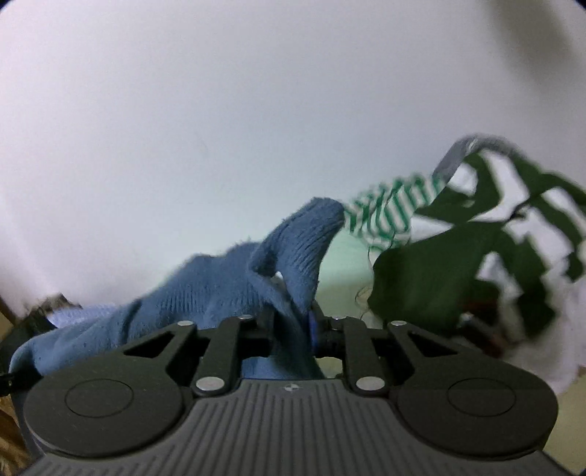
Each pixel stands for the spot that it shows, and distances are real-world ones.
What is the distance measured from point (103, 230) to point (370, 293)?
0.621 meters

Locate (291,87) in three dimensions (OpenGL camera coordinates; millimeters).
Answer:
(-3, 223, -361)

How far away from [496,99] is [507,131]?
6.2 cm

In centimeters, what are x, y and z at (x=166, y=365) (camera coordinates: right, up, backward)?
(-3.4, -3.4, -6.1)

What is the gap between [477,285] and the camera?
0.177 meters

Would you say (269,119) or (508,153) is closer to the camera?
(508,153)

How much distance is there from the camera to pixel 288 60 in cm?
33.7

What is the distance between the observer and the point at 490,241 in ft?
0.598

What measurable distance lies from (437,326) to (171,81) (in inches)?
19.28

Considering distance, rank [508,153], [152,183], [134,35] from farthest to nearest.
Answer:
[152,183] → [134,35] → [508,153]

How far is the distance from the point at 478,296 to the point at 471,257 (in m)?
0.034

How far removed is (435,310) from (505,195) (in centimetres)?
12.8

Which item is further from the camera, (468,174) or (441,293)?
(468,174)

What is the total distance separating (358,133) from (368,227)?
14.6cm

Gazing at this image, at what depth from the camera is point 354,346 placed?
0.246 ft

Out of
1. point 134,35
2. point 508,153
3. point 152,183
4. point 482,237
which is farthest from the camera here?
point 152,183

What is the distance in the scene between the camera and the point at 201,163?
446 millimetres

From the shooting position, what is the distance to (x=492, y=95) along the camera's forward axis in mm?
309

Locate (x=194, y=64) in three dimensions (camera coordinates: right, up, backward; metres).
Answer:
(-0.155, 0.271, -0.346)

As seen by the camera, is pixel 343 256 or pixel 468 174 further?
pixel 343 256

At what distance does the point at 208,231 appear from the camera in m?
0.527

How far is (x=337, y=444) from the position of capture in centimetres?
4.0

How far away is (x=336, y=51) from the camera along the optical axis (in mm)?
322
